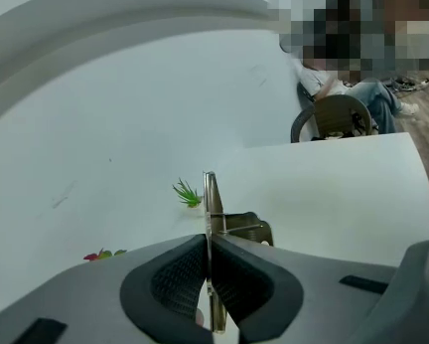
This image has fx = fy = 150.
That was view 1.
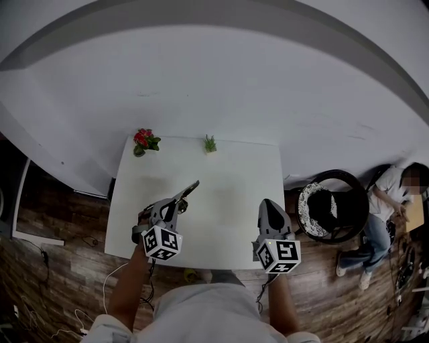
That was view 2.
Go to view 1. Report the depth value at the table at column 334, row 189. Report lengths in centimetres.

about 28.0 centimetres

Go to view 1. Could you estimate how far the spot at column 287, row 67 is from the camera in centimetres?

about 113.1 centimetres

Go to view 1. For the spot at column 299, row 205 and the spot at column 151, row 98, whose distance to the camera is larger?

the spot at column 151, row 98

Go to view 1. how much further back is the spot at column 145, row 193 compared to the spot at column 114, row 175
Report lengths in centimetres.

about 5.9 centimetres

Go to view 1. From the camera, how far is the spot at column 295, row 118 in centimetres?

about 114.4 centimetres

